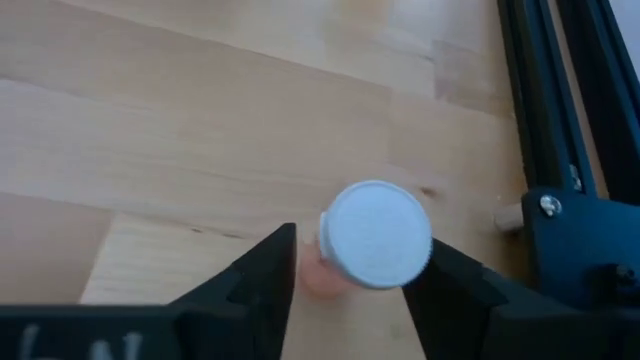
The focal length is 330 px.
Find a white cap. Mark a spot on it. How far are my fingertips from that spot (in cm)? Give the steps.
Where the fingertips would meet: at (350, 235), depth ≈ 10.9 cm
White cap: at (374, 236), depth ≈ 7.3 cm
Forward = object depth − fingertip depth = 7.3 − 10.9 = -3.6 cm
Right of the fingertips ≈ 0.2 cm
Down from the fingertips ≈ -0.6 cm
Distance = √(forward² + right² + down²) = √((-3.6)² + 0.2² + (-0.6)²) = 3.7 cm
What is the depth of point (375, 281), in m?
0.069
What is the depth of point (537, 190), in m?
0.138
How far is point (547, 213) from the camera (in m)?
0.132
